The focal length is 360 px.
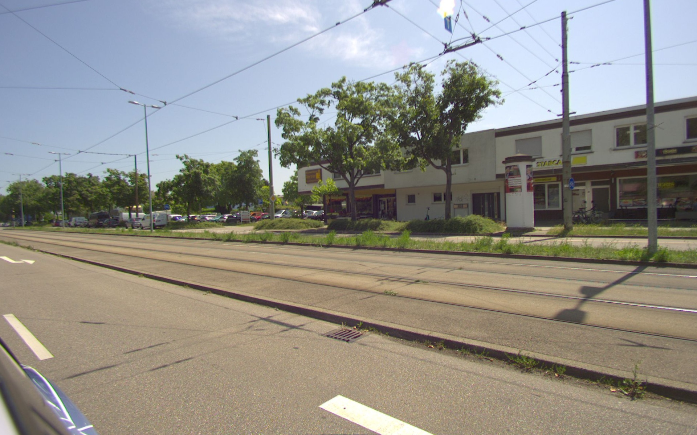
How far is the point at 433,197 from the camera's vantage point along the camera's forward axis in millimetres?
32728

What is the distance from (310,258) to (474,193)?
22433 mm

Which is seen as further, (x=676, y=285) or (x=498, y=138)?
(x=498, y=138)

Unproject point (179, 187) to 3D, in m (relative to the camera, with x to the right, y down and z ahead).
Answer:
(-21.59, -3.62, 47.64)

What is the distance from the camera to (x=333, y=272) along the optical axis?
8760 mm

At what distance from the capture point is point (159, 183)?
4622 cm

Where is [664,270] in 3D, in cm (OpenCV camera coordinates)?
(671, 109, 756)

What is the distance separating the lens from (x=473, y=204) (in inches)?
1203

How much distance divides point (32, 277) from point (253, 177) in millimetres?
37676

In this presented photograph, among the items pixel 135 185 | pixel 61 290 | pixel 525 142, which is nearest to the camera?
pixel 61 290

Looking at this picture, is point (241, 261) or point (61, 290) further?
point (241, 261)

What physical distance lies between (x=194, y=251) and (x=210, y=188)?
117ft

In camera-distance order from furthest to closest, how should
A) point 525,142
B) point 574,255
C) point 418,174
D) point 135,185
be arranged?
1. point 135,185
2. point 418,174
3. point 525,142
4. point 574,255

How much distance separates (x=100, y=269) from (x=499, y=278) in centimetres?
1169

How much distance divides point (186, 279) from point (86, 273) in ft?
14.1

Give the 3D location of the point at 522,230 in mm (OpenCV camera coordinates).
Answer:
(9660, 720, 19543)

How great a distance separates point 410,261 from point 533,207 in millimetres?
12733

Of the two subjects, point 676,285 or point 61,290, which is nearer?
point 676,285

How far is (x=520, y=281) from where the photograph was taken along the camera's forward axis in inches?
275

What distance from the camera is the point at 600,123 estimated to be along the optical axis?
22.8m

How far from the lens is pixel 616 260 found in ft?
27.9

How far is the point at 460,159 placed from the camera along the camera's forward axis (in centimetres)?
2891

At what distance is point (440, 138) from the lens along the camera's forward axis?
2150 centimetres
